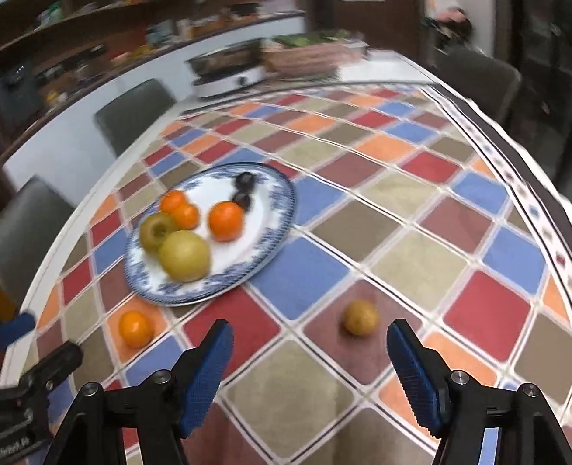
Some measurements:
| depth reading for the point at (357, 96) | 52.9 cm |
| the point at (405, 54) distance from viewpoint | 179.0 cm |
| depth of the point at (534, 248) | 18.9 cm |
